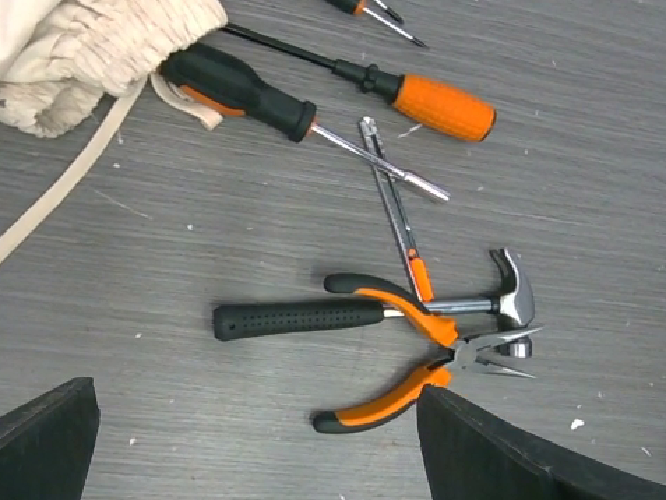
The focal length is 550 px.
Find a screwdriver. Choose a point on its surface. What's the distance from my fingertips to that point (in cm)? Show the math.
Where the fingertips would meet: pixel (256, 391), depth ≈ 14.9 cm
Screwdriver: pixel (210, 74), depth ≈ 30.0 cm
Forward = object depth − fingertip depth = 30.0 − 14.9 = 15.1 cm
Right of the fingertips ≈ -2.8 cm
Down from the fingertips ≈ -15.7 cm
Total distance = √(forward² + right² + down²) = √(15.1² + (-2.8)² + (-15.7)²) = 22.0 cm
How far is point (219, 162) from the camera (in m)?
0.334
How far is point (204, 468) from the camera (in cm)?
34.7
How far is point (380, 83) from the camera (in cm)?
33.2
